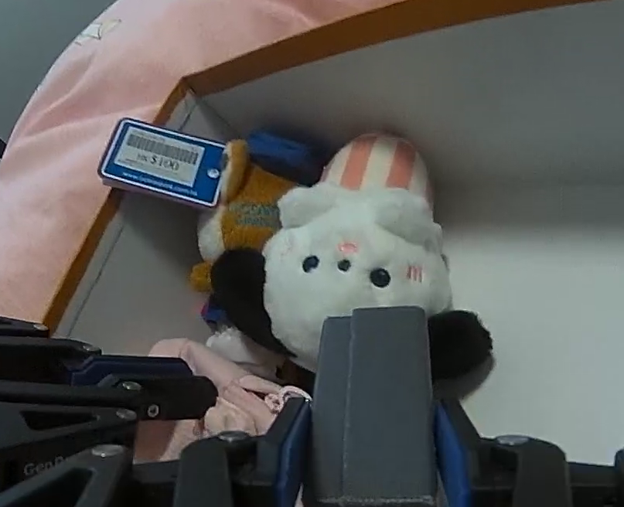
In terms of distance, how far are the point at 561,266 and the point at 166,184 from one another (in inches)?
7.24

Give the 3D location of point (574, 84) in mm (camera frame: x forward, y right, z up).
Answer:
(198, 98, 65)

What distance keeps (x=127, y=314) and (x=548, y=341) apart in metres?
0.20

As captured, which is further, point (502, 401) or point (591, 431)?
point (502, 401)

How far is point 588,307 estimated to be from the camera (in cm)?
21.7

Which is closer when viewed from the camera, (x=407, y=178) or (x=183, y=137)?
(x=407, y=178)

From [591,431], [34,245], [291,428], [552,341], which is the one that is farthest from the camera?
[34,245]

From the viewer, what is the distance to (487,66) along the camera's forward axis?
0.21 meters

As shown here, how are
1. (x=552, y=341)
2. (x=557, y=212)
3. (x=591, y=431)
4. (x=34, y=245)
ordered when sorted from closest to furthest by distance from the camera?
(x=591, y=431)
(x=552, y=341)
(x=557, y=212)
(x=34, y=245)

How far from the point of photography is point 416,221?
0.735 ft

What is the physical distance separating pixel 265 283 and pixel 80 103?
20.8cm

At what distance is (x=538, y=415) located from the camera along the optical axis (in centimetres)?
20.7

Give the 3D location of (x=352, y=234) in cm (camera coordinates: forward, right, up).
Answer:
(22.5, 1.6, 0.7)

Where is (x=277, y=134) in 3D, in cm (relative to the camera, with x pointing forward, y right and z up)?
(30.7, -1.9, 6.3)

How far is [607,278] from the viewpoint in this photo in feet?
0.71

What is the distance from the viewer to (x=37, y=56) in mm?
1171

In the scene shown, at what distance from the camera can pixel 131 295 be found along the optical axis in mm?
280

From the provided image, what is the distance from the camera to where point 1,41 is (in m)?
1.11

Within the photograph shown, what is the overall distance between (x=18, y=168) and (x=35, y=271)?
4.11 inches

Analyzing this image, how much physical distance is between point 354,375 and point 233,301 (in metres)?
0.12

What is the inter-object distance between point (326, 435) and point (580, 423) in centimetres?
12.2

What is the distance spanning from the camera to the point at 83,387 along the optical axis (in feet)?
0.61

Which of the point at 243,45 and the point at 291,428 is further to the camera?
the point at 243,45
